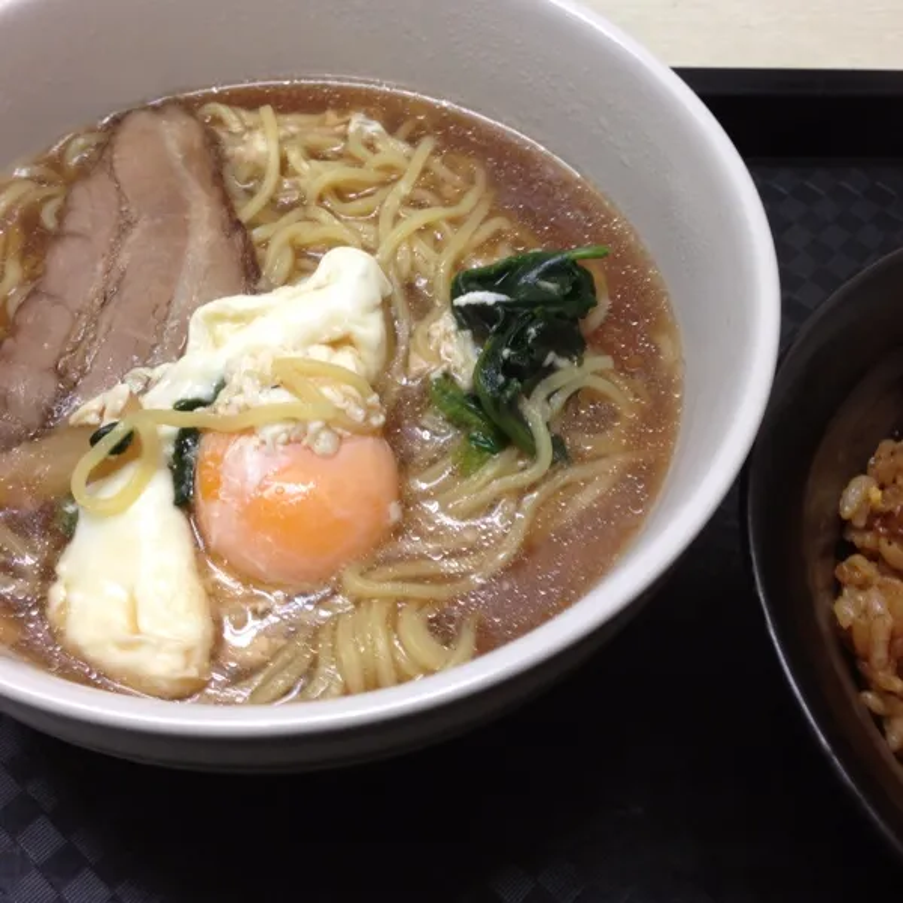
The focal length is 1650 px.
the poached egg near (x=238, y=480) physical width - 5.4 cm.
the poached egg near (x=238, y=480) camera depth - 30.3 cm.
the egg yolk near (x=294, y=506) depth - 30.3 cm.
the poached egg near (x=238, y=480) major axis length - 9.0 cm.
